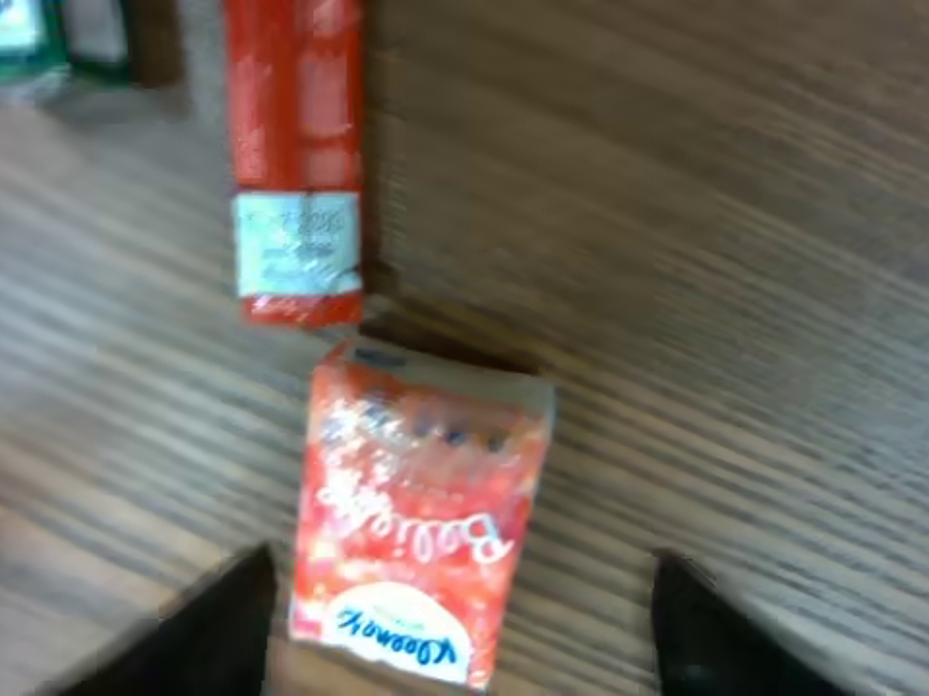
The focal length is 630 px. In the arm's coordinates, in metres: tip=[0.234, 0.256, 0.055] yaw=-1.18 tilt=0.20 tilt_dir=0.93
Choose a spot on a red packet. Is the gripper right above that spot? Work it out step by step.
Red packet: pixel (420, 511)
Where the gripper would land: (480, 473)
Offset right in the picture ~ -0.013 m
Offset up in the picture ~ -0.010 m
Picture right, in the arm's axes = (cos(yaw), sin(yaw)) = (cos(-1.18), sin(-1.18)) = (0.381, -0.925)
Picture up, in the arm's axes = (-sin(yaw), cos(yaw)) = (0.925, 0.381)
Move = offset right * picture right + offset up * picture up = -0.013 * (0.381, -0.925) + (-0.010) * (0.925, 0.381) = (-0.014, 0.008) m
Goal = tip + move = (0.234, 0.256) + (-0.014, 0.008) = (0.220, 0.264) m
Distance to move = sqrt((-0.014)**2 + 0.008**2) = 0.016 m
Lined up (within 0.02 m)? 0.016 < 0.02, so yes
